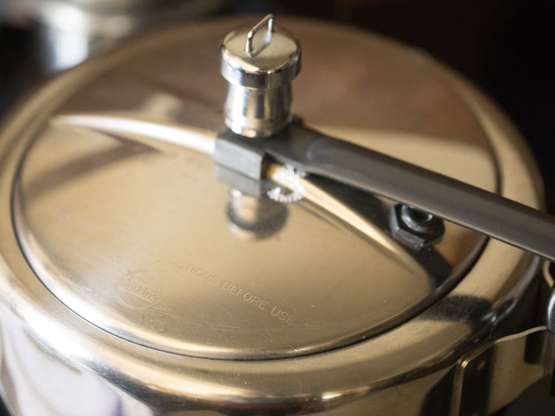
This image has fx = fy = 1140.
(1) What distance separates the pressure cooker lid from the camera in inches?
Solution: In camera coordinates, the pressure cooker lid has a depth of 16.4 inches.
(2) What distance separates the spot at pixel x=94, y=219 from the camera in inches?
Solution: In camera coordinates, the spot at pixel x=94, y=219 has a depth of 16.6 inches.
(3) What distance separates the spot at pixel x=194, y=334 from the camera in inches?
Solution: In camera coordinates, the spot at pixel x=194, y=334 has a depth of 15.1 inches.
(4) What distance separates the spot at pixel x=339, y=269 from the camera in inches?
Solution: In camera coordinates, the spot at pixel x=339, y=269 has a depth of 15.9 inches.
